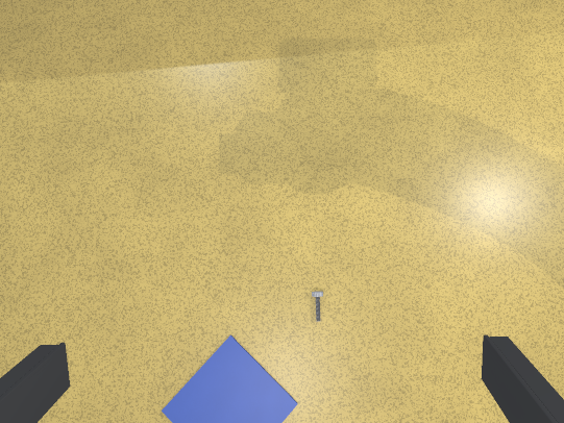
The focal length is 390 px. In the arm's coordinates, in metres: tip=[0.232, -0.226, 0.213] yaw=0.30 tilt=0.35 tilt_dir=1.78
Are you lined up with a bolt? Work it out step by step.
Bolt: pixel (317, 303)
Spot straight below the gripper: (295, 282)
Offset right in the image ≈ 0.018 m
Offset up in the image ≈ -0.017 m
Image right, in the arm's axes = (cos(yaw), sin(yaw)) = (cos(0.30), sin(0.30)) = (0.955, 0.296)
Image up, in the arm's axes = (-sin(yaw), cos(yaw)) = (-0.296, 0.955)
Move = offset right * image right + offset up * image up = 0.018 * (0.955, 0.296) + (-0.017) * (-0.296, 0.955) = (0.022, -0.011) m
Target = tip + move = (0.232, -0.226) + (0.022, -0.011) = (0.254, -0.237) m
Length of the move = sqrt(0.022^2 + (-0.011)^2) = 0.025 m
Lined up (within 0.02 m)? 0.025 >= 0.02, so no
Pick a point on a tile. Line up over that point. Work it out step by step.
Tile: pixel (230, 392)
Spot straight below the gripper: (295, 282)
Offset right in the image ≈ -0.053 m
Offset up in the image ≈ -0.083 m
Image right, in the arm's axes = (cos(yaw), sin(yaw)) = (cos(0.30), sin(0.30)) = (0.955, 0.296)
Image up, in the arm's axes = (-sin(yaw), cos(yaw)) = (-0.296, 0.955)
Move = offset right * image right + offset up * image up = -0.053 * (0.955, 0.296) + (-0.083) * (-0.296, 0.955) = (-0.026, -0.095) m
Target = tip + move = (0.232, -0.226) + (-0.026, -0.095) = (0.206, -0.321) m
Length of the move = sqrt((-0.026)^2 + (-0.095)^2) = 0.098 m
Lined up before the move (within 0.02 m)? 0.098 >= 0.02, so no
